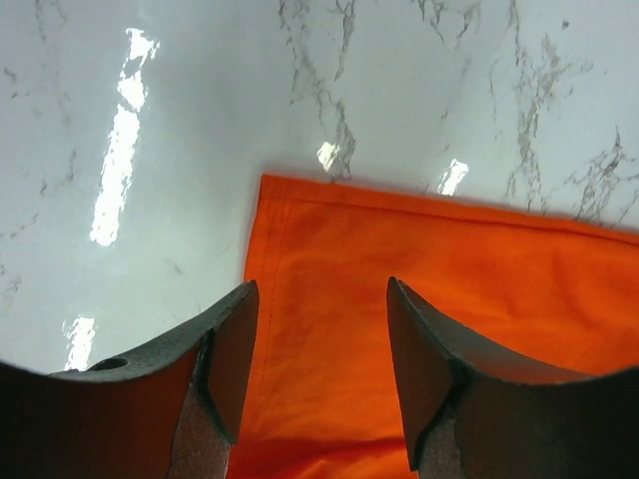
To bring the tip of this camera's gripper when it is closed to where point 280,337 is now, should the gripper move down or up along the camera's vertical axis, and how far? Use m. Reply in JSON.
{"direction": "down", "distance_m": 0.033}

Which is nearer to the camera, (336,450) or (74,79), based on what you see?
(74,79)

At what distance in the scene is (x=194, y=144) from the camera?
6.05 inches

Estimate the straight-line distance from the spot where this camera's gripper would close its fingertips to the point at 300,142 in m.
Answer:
0.062

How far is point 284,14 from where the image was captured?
0.457 feet

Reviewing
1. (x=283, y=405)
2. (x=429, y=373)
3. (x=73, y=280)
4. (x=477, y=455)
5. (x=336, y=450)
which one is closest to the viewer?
(x=477, y=455)

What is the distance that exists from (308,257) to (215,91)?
8.4 cm

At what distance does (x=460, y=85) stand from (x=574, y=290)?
0.169 metres

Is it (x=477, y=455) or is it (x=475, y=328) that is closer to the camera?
(x=477, y=455)

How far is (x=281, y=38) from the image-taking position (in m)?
0.143

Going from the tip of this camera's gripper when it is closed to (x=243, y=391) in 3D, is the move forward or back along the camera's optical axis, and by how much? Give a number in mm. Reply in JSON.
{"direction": "back", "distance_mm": 29}

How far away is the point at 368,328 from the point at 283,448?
108 mm

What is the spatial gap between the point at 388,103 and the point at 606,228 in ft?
0.561

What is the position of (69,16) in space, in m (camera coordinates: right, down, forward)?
(-0.082, -0.072, 0.124)

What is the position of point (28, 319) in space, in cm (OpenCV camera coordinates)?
(-13.3, 3.5, 17.4)

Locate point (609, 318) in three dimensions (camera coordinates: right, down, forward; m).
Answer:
(0.208, 0.057, 0.283)

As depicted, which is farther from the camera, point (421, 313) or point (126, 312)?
point (126, 312)

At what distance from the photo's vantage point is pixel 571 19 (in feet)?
0.548

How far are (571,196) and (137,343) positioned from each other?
0.246 meters

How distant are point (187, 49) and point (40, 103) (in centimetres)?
5.4

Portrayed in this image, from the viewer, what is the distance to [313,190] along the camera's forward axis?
173 mm

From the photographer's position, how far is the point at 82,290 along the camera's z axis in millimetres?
173

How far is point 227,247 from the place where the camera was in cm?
18.0

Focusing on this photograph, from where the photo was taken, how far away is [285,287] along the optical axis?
0.642 feet

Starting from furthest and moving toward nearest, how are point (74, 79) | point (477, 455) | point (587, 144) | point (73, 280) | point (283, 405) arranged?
point (283, 405) > point (587, 144) > point (73, 280) > point (74, 79) > point (477, 455)

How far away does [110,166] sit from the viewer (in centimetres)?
15.0

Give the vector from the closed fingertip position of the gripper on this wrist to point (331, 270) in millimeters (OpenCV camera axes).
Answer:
(5, -4, 47)
